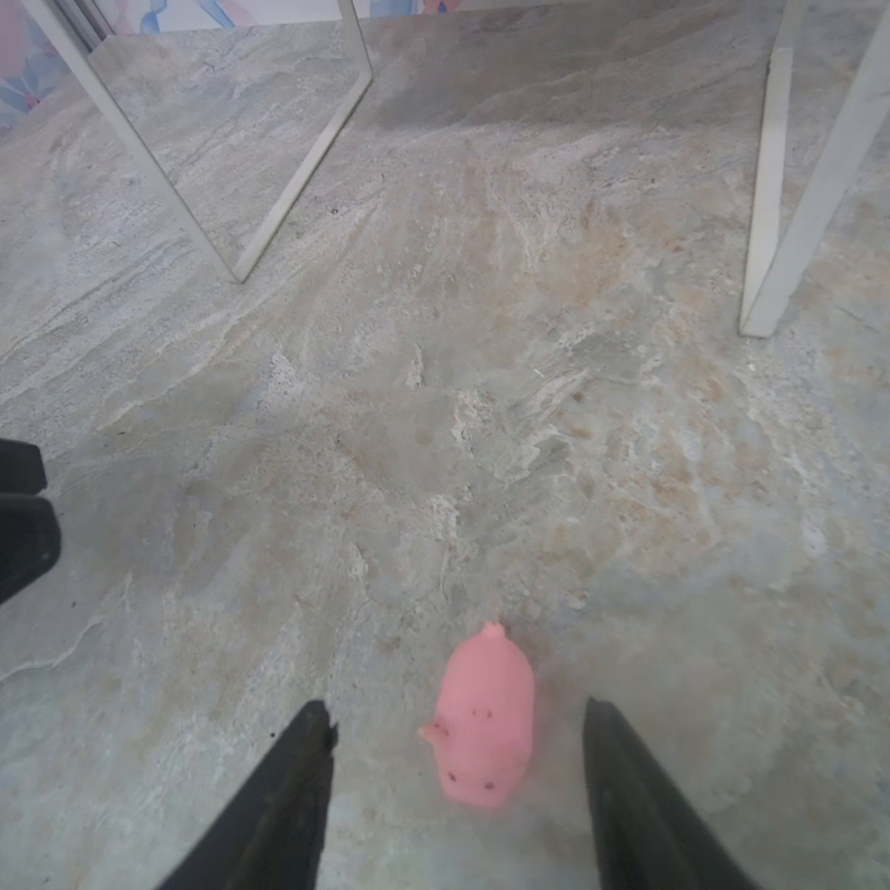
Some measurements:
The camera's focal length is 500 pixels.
A gripper closing on the small pink pig needs an opening of about 31 millimetres.
